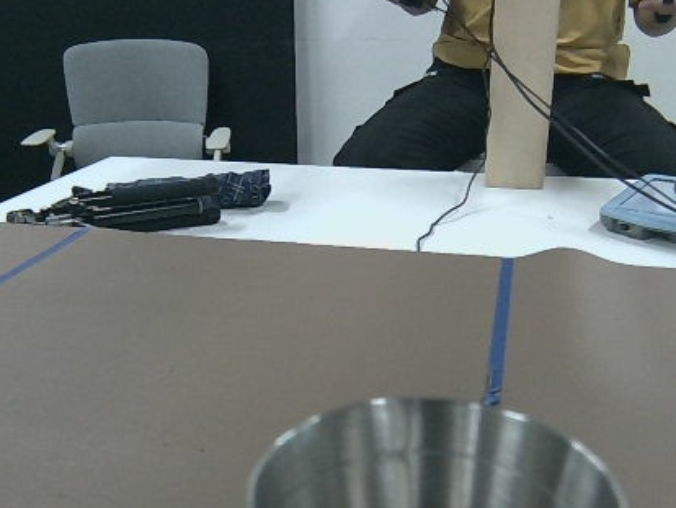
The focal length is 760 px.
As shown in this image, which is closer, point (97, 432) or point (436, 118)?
point (97, 432)

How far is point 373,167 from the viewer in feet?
4.683

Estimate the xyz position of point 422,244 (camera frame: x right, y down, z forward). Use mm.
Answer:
(110, -13, 989)

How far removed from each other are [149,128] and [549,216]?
5.333 feet

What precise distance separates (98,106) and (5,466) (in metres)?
2.181

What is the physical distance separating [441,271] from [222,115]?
78.13 inches

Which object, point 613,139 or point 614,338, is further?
point 613,139

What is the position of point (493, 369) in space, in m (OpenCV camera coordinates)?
(0.097, 0.072, 0.467)

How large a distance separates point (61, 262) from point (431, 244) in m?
0.488

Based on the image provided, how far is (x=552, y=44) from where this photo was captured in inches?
45.81

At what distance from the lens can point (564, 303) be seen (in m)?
0.558

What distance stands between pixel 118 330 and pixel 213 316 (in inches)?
2.61

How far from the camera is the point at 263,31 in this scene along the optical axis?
2.394 metres

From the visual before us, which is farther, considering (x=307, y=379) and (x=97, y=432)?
(x=307, y=379)

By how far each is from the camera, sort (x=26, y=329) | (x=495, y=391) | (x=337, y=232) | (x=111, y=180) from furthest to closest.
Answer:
(x=111, y=180), (x=337, y=232), (x=26, y=329), (x=495, y=391)

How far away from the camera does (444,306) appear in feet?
1.829

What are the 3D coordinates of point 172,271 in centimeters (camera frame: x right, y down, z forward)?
(-13.7, 1.5, 63.1)

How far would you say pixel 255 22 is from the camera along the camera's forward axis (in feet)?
7.838

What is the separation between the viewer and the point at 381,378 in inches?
18.18

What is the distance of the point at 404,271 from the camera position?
62.1 centimetres

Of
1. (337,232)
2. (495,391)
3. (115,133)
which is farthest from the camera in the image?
(115,133)

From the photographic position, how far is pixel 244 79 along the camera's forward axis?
8.033 ft

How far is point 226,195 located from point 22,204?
0.306 m
